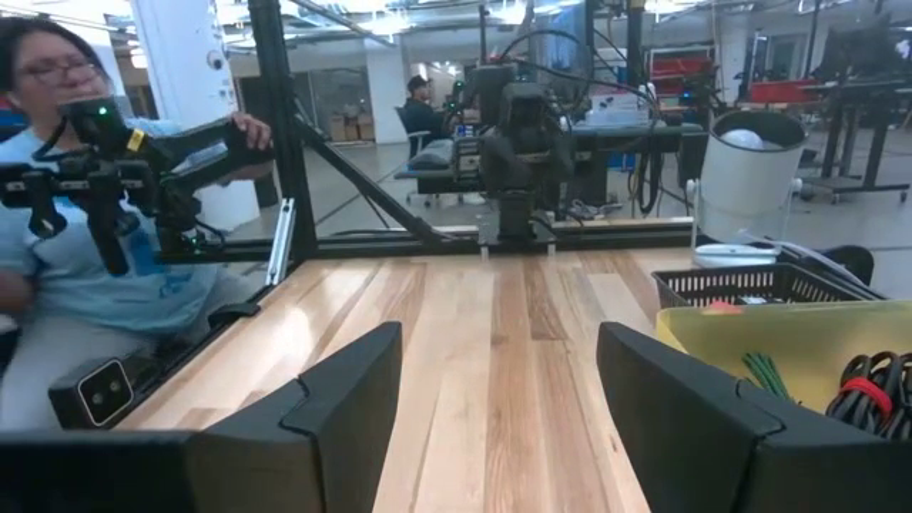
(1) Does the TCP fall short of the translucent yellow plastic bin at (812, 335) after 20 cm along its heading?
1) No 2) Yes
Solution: 2) Yes
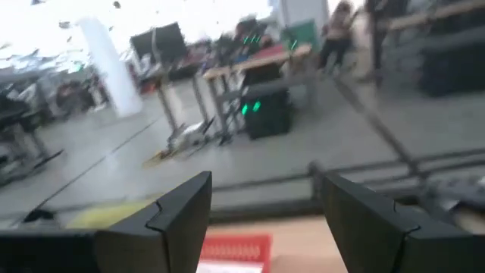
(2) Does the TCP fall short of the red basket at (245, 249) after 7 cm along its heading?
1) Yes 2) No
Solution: 1) Yes
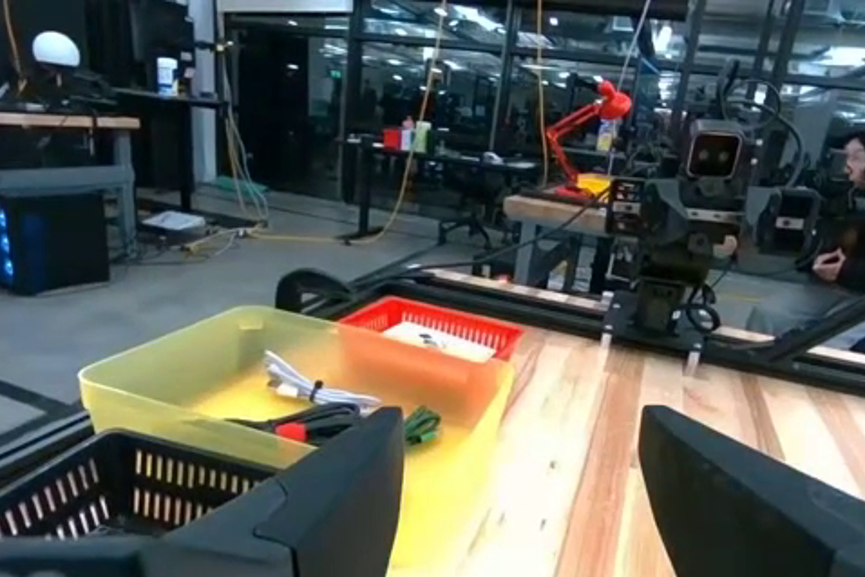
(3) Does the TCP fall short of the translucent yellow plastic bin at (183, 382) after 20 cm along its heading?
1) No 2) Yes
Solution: 2) Yes
